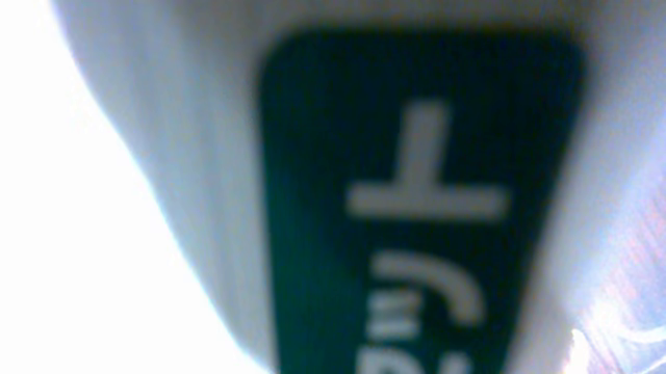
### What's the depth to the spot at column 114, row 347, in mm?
Maybe 171 mm.

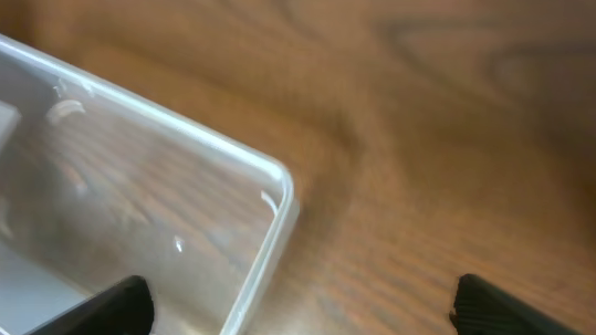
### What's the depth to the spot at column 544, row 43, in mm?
Maybe 297 mm.

